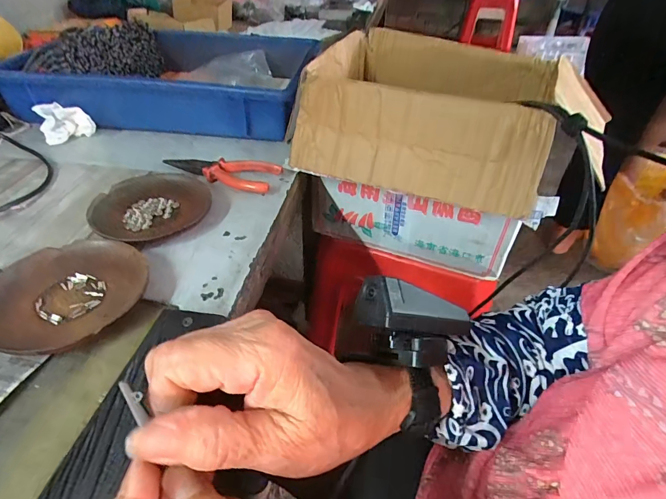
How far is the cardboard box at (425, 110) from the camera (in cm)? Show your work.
Edge pixels: (298, 93), (553, 143)
Real span across the line of sight ≈ 34.9 cm
Apparent span = √((553 - 298)² + (143 - 93)²) = 260 px
Focal length ≈ 390 px
Distance = focal length · real span / apparent span = 390 · 34.9 / 260 = 52.4 cm
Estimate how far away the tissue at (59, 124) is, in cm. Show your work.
Edge pixels: (40, 125), (96, 125)
Real span across the line of sight ≈ 7.5 cm
Apparent span = 96 - 40 = 56 px
Distance = focal length · real span / apparent span = 390 · 7.5 / 56 = 52.2 cm
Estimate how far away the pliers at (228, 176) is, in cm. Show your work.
Edge pixels: (162, 161), (282, 172)
Real span across the line of sight ≈ 14.2 cm
Apparent span = √((282 - 162)² + (172 - 161)²) = 121 px
Distance = focal length · real span / apparent span = 390 · 14.2 / 121 = 45.8 cm
